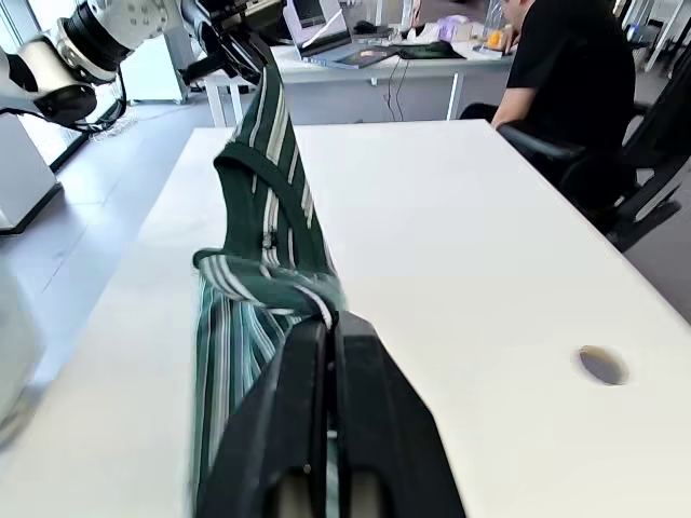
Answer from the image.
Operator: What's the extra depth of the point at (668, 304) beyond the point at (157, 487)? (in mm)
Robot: 126 millimeters
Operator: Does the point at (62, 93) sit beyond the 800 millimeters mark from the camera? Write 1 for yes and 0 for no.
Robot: 0
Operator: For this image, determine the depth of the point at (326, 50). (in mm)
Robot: 1068 millimeters
